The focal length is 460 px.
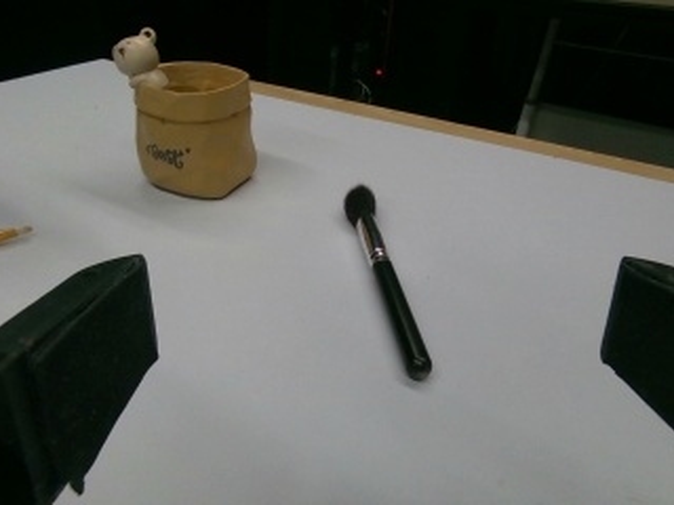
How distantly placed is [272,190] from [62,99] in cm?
31.7

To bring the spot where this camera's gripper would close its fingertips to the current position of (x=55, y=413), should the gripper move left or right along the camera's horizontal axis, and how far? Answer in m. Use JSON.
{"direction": "left", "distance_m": 0.046}

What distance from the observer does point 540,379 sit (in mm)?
201

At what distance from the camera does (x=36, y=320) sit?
0.063 meters

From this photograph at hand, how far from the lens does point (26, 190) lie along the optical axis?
328 mm

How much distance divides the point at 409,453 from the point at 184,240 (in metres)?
0.185

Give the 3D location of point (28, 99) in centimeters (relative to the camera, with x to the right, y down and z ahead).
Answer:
(-33.2, -16.4, 48.7)

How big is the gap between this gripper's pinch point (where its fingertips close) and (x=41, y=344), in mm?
71

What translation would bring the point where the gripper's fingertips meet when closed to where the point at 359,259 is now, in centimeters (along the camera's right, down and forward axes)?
(0.5, -0.2, 15.9)

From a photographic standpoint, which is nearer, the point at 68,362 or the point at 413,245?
the point at 68,362

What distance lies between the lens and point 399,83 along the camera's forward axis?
195.5 cm

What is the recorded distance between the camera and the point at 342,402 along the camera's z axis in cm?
18.9

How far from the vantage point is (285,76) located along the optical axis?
1510 mm

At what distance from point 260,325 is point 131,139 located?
276 millimetres

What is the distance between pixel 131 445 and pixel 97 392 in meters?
0.120

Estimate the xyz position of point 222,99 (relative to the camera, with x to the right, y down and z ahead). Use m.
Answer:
(-0.073, -0.098, 0.292)

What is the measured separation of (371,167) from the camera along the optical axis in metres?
0.375

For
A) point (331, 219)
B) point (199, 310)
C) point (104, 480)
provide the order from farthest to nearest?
point (331, 219) > point (199, 310) > point (104, 480)

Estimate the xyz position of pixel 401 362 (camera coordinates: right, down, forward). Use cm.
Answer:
(2.9, 5.0, 20.7)

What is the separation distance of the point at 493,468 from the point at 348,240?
0.513 ft

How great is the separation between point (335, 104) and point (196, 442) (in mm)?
473

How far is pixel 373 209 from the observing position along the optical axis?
0.291 meters

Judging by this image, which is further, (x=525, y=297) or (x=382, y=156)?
(x=382, y=156)

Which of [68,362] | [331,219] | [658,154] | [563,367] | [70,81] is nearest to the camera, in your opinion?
[68,362]

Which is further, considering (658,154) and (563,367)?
(658,154)

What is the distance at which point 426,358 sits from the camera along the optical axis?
19.6 centimetres

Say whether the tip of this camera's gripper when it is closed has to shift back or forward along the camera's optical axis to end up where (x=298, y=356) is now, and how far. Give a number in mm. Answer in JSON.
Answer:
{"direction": "forward", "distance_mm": 96}
